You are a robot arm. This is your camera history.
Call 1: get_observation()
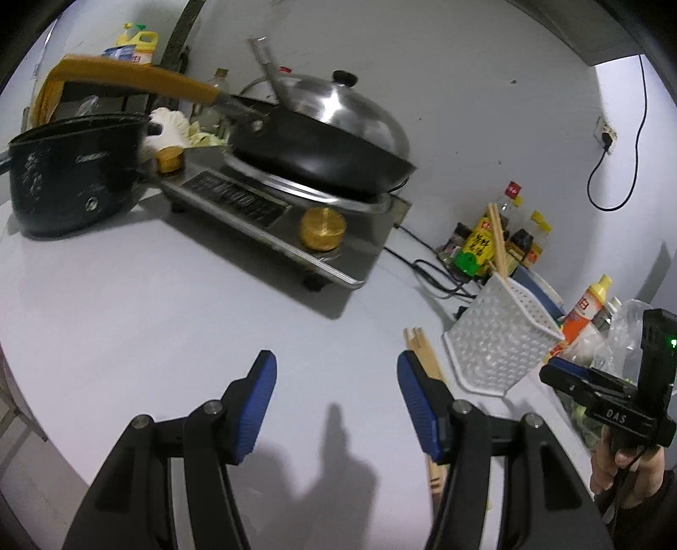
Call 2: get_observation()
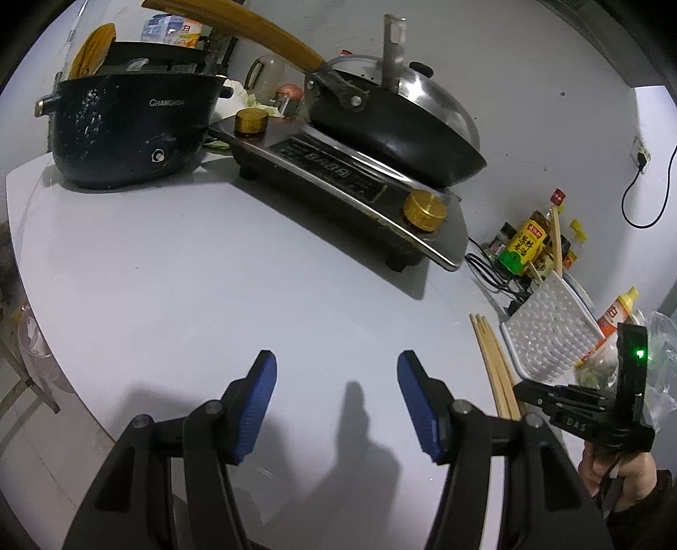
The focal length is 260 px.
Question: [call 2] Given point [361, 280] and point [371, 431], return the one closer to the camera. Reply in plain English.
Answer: In the comparison between point [361, 280] and point [371, 431], the closer to the camera is point [371, 431].

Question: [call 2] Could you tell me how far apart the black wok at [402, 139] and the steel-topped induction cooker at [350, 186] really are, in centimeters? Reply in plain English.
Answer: The steel-topped induction cooker at [350, 186] lies at a distance from the black wok at [402, 139] of about 9.4 centimetres.

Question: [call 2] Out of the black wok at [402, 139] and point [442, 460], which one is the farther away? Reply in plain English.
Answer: Between the black wok at [402, 139] and point [442, 460], the more distant from the lens is the black wok at [402, 139].

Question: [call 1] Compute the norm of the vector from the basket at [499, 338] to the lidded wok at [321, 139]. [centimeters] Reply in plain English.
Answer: The 3D distance between the basket at [499, 338] and the lidded wok at [321, 139] comes to 28.3 centimetres.

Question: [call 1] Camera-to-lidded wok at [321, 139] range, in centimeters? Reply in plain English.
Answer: The distance from the camera to the lidded wok at [321, 139] is 24.5 centimetres.

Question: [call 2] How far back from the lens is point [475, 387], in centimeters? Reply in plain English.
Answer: The estimated depth of point [475, 387] from the camera is 20.6 centimetres.

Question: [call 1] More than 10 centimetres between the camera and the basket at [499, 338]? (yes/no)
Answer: Yes

